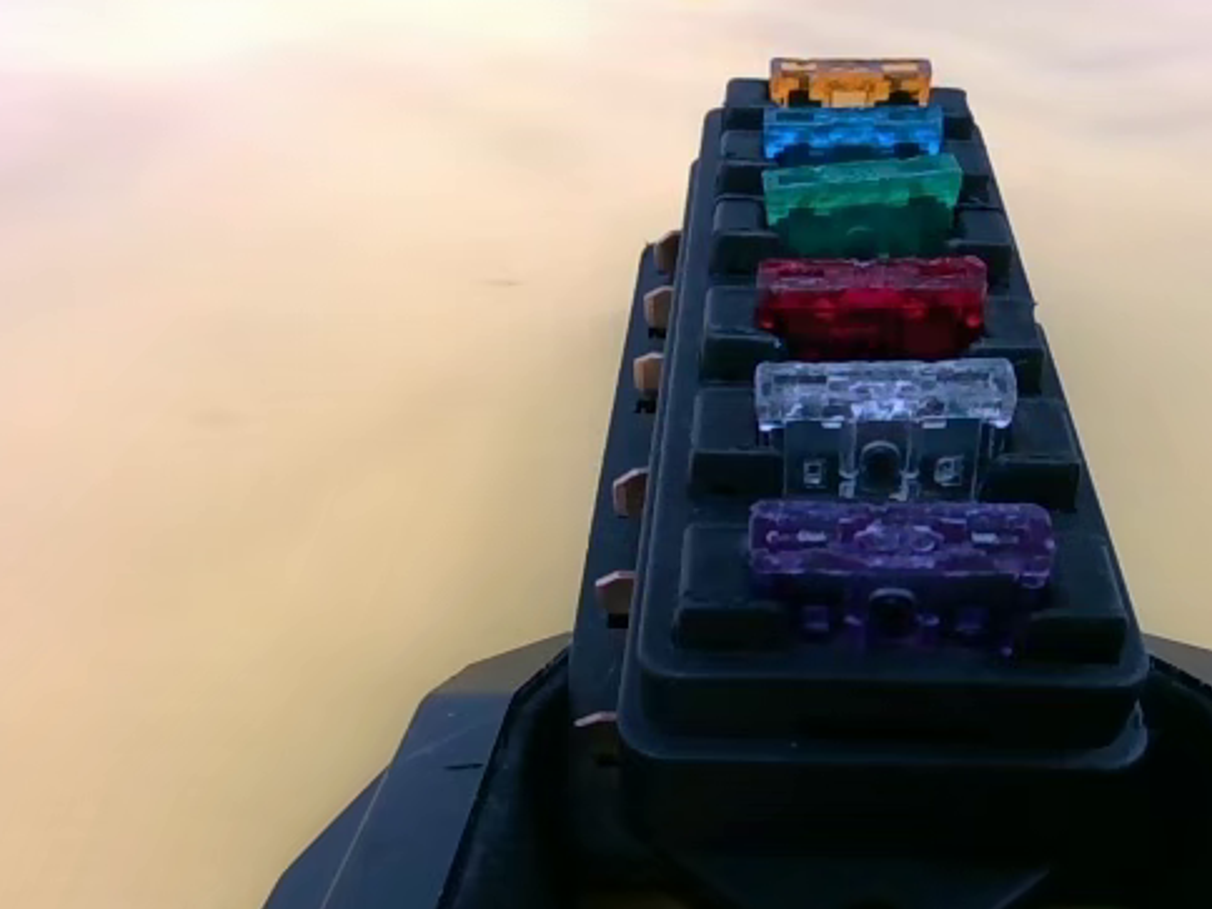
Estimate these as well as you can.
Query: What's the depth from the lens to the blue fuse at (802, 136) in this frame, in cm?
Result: It's 12.6 cm away.
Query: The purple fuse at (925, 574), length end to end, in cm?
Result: around 2.1 cm
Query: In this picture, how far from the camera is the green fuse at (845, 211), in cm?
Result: 11.4 cm, roughly.
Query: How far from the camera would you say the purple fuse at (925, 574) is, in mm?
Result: I'd estimate 71 mm.
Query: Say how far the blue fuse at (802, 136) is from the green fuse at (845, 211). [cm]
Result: 1.9 cm or so.
